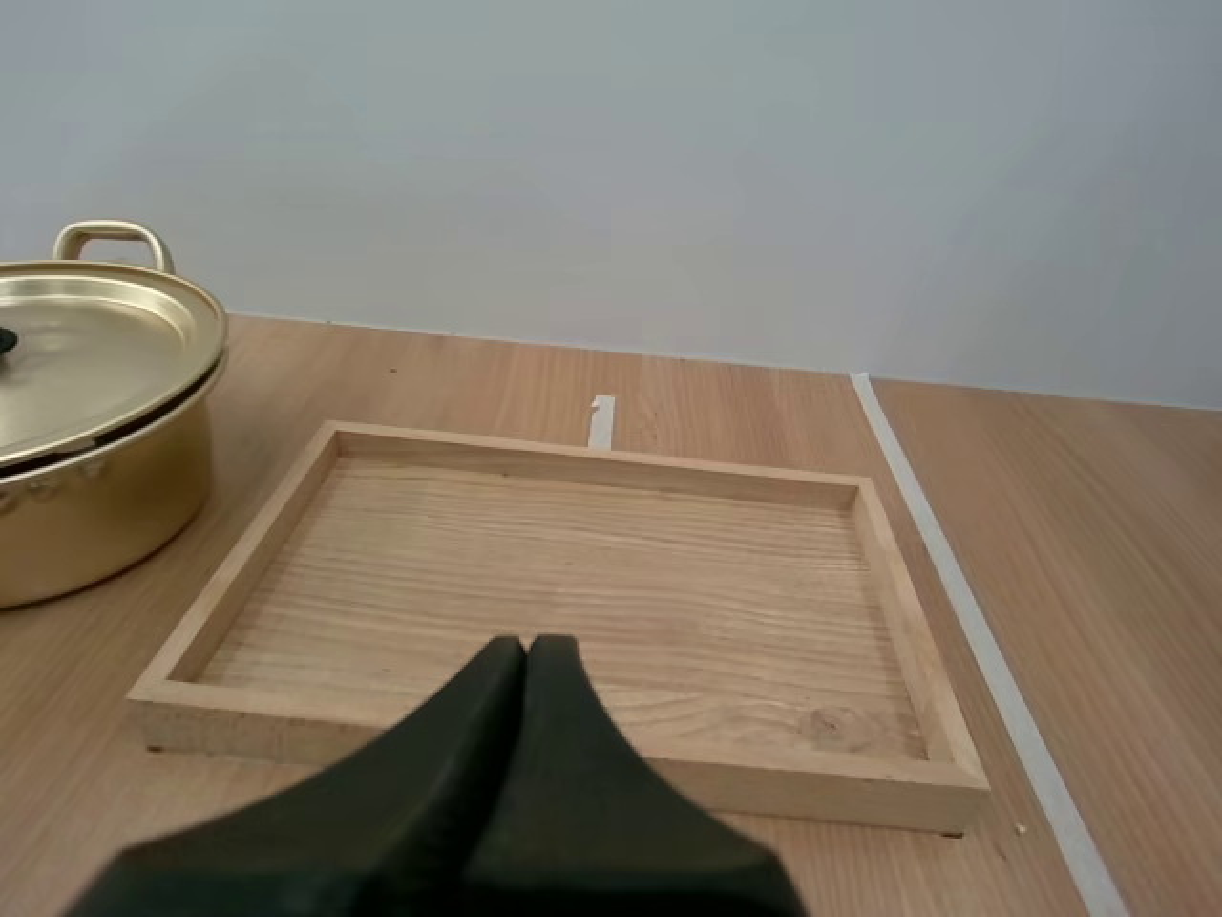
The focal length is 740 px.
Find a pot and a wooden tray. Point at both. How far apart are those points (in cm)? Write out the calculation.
Pot: pixel (111, 348), depth ≈ 29.0 cm
Wooden tray: pixel (739, 606), depth ≈ 29.4 cm
Offset in the image plane ≈ 26.9 cm
Depth offset = 29.4 - 29.0 = 0.4 cm
Distance = sqrt(offset in the image plane^2 + depth offset^2) = sqrt(26.9^2 + 0.4^2) = 26.9 cm
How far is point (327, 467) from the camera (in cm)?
33.6
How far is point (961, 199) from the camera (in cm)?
42.0
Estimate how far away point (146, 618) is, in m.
0.28
